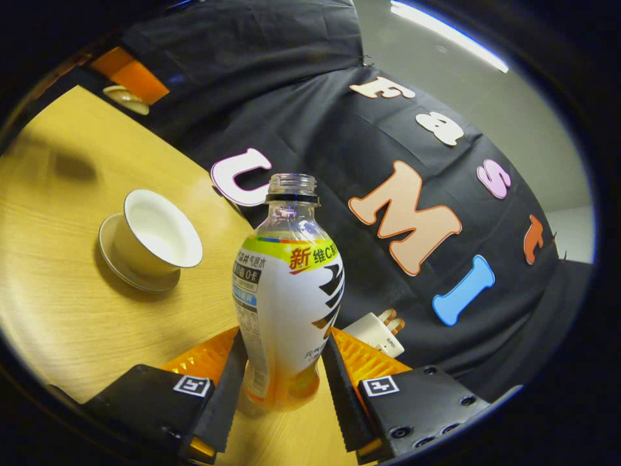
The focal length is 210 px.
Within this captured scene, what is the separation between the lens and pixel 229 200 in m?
0.770

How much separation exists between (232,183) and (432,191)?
851 mm

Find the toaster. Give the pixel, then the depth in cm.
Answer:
(380, 333), 46.0 cm

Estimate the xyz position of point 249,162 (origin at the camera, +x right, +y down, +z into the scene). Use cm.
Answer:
(-27.4, -37.1, 87.4)

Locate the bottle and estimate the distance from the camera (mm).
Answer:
[289, 291], 93 mm

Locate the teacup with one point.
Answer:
(156, 236)

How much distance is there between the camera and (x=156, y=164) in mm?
396

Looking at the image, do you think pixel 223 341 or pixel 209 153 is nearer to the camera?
pixel 223 341

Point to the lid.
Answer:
(125, 97)

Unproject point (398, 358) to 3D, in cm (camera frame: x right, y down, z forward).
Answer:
(38.9, 58.4, 66.0)

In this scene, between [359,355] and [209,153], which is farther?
[209,153]

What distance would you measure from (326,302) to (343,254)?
0.707m

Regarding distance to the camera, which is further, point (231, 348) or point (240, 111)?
point (240, 111)

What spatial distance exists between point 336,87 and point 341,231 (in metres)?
0.995

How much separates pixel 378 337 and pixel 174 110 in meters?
1.132

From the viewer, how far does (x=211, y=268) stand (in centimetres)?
33.8

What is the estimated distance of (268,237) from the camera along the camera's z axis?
0.102m

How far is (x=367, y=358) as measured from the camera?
98 millimetres

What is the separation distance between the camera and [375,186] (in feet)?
2.675

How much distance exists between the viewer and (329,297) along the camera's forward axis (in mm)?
102

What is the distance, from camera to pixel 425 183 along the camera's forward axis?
2.510 ft
